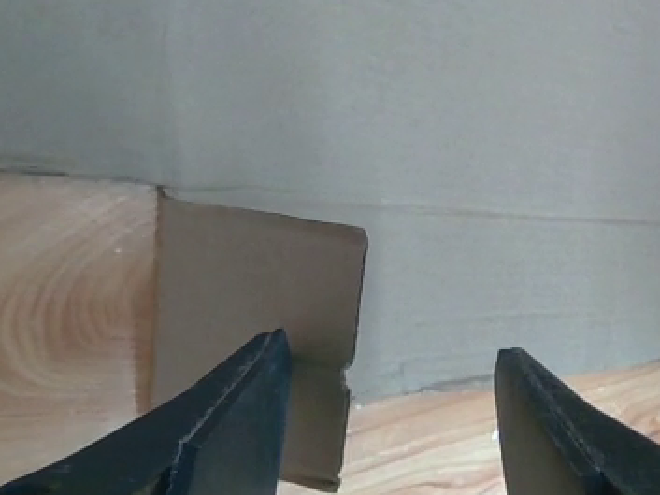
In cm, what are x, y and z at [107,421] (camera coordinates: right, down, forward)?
(-5.2, 4.1, 17.7)

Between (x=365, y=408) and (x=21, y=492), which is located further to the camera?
(x=365, y=408)

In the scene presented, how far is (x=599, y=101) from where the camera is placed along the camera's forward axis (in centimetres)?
25.7

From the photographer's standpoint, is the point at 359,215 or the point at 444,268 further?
the point at 444,268

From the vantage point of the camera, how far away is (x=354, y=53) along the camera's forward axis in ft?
0.656

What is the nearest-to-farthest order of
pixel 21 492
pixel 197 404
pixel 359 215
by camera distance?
pixel 21 492 < pixel 197 404 < pixel 359 215

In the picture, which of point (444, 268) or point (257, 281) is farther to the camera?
point (444, 268)

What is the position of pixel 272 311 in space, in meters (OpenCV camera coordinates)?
(-0.013, 0.014, 0.168)

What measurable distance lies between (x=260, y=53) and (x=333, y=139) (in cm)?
3.0

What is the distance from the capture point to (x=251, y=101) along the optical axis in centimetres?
18.5

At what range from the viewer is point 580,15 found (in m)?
0.247

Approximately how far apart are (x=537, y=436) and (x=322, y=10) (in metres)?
0.131

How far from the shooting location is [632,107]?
26.9 centimetres

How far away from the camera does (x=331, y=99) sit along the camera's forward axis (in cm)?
19.8

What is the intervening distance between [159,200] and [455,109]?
9.5 cm

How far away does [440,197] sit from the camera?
0.223m

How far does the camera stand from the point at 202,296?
17.4 centimetres

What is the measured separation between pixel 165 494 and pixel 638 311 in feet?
0.841

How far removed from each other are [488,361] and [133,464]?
0.179 metres

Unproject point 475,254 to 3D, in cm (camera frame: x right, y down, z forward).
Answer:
(4.7, 0.2, 23.5)

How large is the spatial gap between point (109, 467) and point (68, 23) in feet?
0.360

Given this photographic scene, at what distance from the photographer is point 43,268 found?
6.48 inches

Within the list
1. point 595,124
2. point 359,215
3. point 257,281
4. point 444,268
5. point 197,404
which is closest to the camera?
point 197,404
